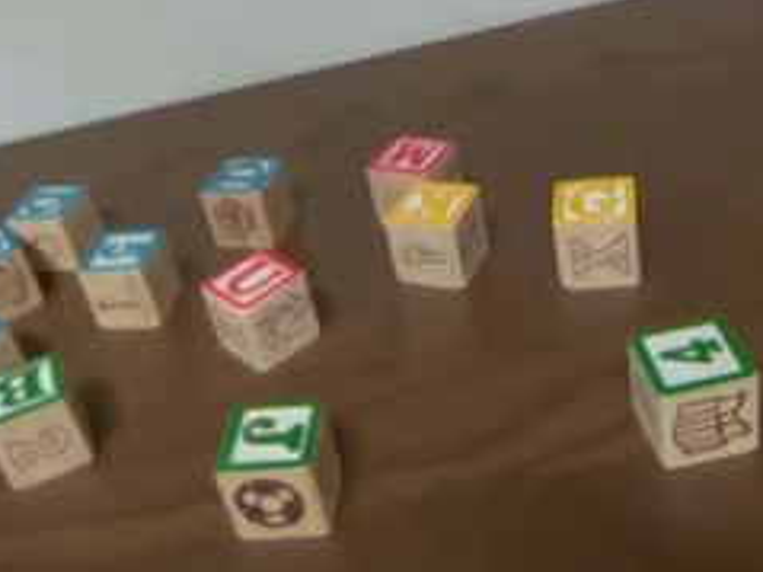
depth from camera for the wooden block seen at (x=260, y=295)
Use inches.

Approximately 15.1 in

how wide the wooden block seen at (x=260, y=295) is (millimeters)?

Approximately 38 mm

